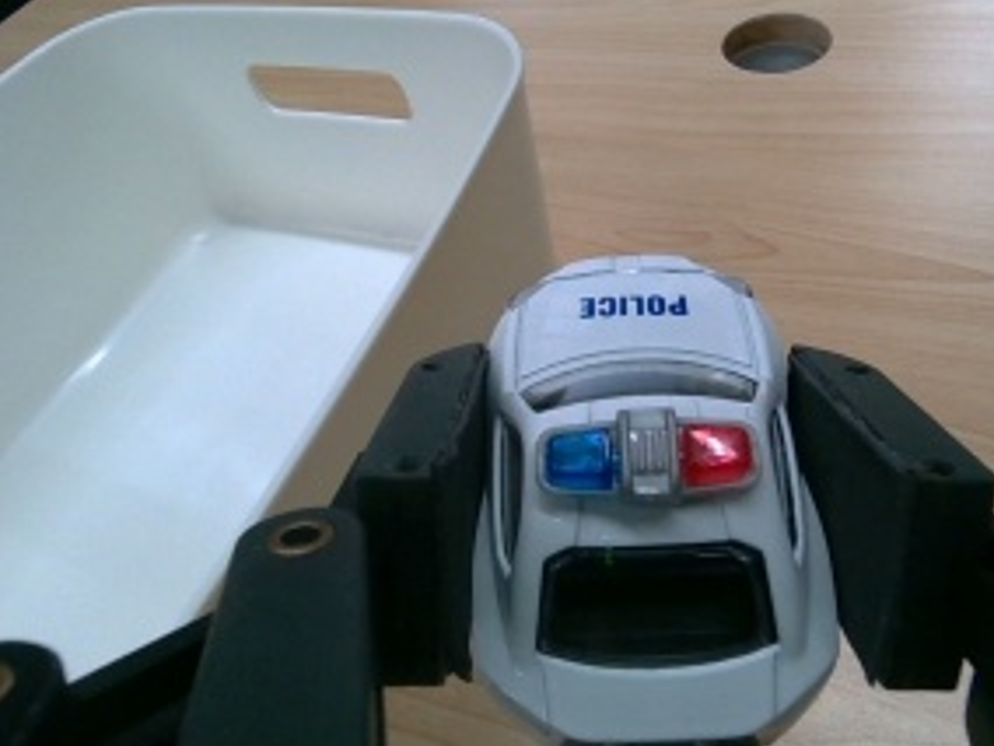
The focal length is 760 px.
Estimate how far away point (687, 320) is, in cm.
9.4
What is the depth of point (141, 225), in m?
0.32
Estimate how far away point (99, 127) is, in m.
0.29
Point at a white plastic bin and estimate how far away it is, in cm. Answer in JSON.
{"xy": [159, 264], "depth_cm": 32.7}
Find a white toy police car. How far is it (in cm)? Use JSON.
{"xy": [652, 625], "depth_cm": 7.9}
